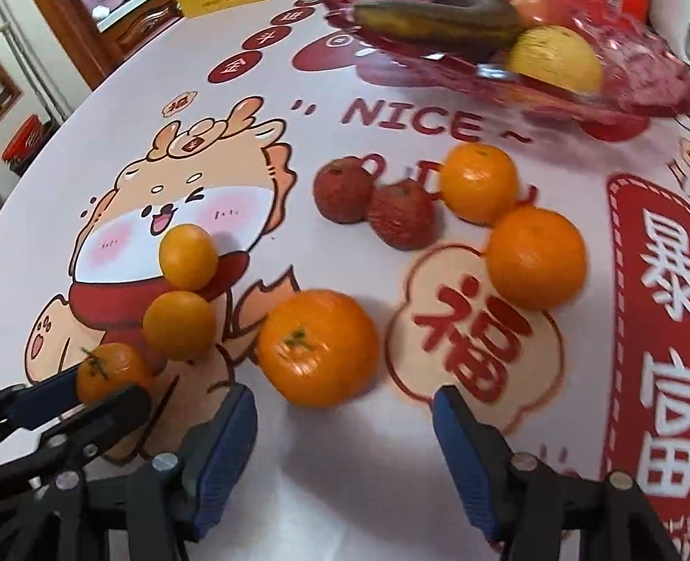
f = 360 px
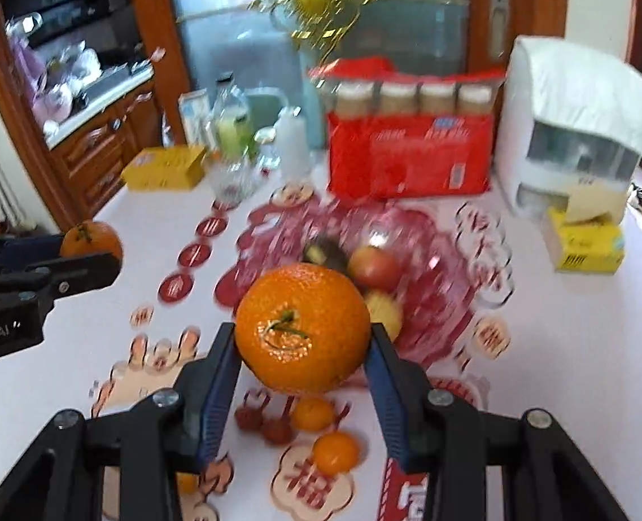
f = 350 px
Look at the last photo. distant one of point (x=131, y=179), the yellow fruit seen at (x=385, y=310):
Point (x=131, y=179).
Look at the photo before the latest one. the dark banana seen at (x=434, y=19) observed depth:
13.9 cm.
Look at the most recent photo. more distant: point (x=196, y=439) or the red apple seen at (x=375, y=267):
The red apple seen at (x=375, y=267).
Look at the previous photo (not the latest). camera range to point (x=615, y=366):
12.4 cm.
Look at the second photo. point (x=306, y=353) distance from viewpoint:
10.1 cm.
